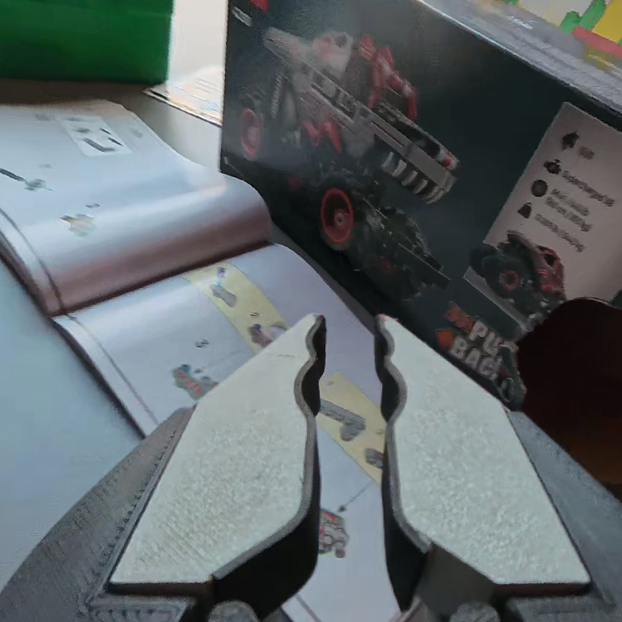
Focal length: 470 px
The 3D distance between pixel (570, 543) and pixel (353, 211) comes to 209 mm.
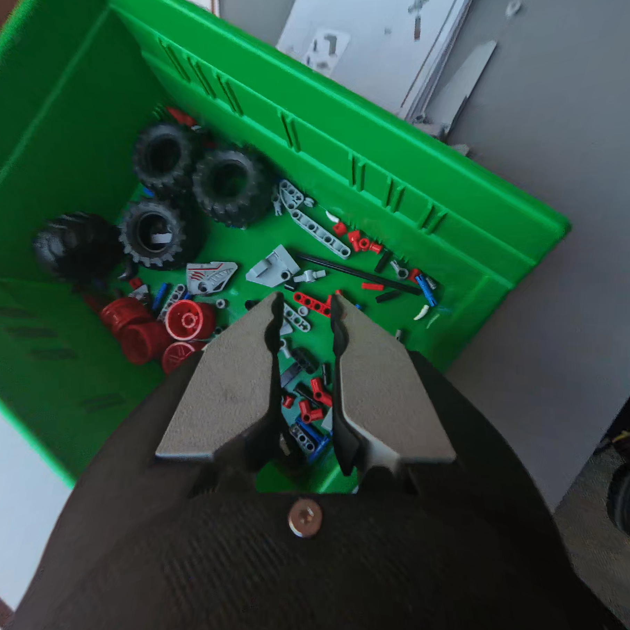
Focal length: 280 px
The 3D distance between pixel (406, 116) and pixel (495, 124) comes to 64 mm.
